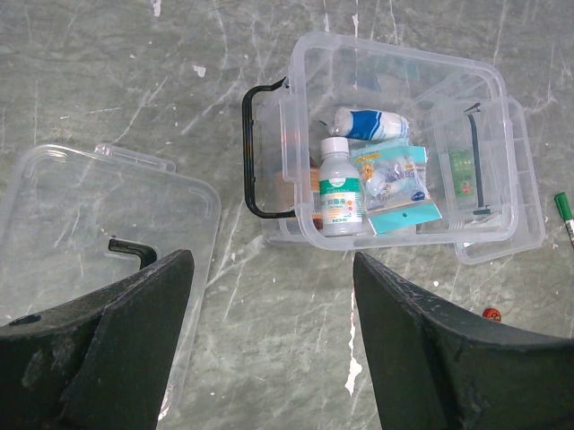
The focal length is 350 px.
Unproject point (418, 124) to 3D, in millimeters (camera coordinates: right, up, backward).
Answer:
(166, 117, -439)

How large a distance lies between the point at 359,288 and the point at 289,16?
0.359m

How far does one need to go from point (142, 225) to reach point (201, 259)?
6.3 cm

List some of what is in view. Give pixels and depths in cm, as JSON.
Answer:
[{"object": "white bottle", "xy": [339, 193], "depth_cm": 34.4}]

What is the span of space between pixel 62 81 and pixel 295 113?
219mm

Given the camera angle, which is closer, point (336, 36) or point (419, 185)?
point (336, 36)

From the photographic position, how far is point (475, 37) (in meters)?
0.493

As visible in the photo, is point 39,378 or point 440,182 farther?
point 440,182

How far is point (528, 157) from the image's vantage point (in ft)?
1.641

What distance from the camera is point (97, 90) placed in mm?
318

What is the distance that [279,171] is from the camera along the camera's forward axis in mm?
372

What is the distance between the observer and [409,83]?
0.351 m

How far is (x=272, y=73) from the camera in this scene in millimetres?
380

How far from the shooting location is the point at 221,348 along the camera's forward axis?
0.336 metres

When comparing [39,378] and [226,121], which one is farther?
[226,121]

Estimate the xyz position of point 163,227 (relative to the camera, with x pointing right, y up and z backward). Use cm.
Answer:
(-11.4, -1.0, -32.7)

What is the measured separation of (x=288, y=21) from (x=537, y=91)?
40.5cm

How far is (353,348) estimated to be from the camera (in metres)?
0.383
